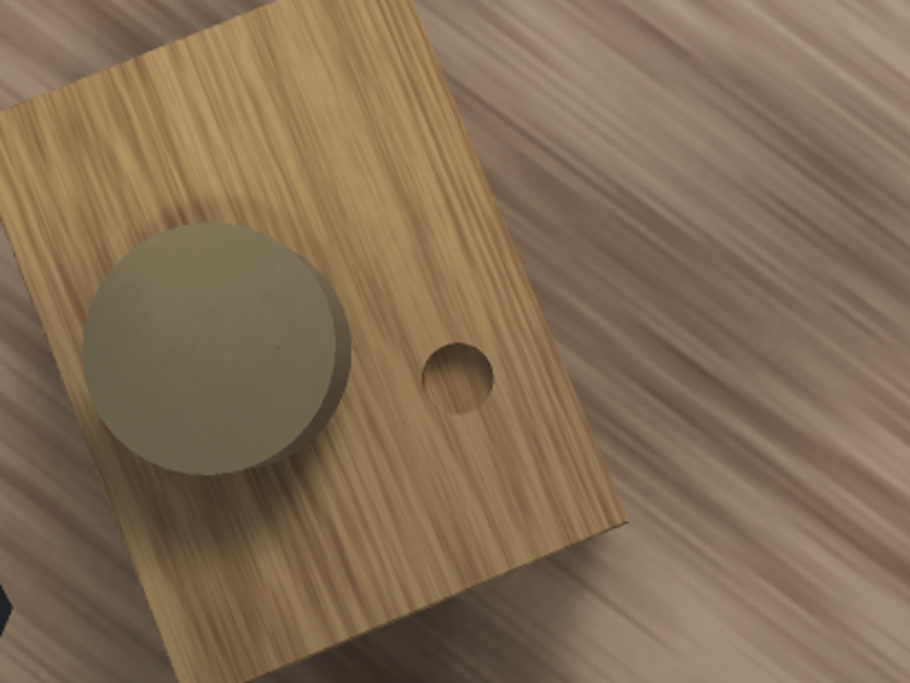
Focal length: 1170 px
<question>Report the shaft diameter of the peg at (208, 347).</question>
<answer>38 mm.</answer>
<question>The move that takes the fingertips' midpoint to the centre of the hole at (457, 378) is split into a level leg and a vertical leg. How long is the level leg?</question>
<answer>25 mm.</answer>
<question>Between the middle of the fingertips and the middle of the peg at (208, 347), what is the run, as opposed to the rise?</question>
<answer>58 mm.</answer>
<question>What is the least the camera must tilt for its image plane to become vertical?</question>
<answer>84°.</answer>
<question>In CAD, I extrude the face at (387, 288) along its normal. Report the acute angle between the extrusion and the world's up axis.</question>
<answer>0°.</answer>
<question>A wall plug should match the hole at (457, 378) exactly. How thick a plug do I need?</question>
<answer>12 mm.</answer>
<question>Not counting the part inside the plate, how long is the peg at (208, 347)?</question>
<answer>14 mm.</answer>
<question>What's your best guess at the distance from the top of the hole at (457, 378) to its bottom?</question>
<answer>4 mm.</answer>
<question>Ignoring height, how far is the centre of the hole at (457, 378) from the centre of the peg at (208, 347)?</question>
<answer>37 mm.</answer>
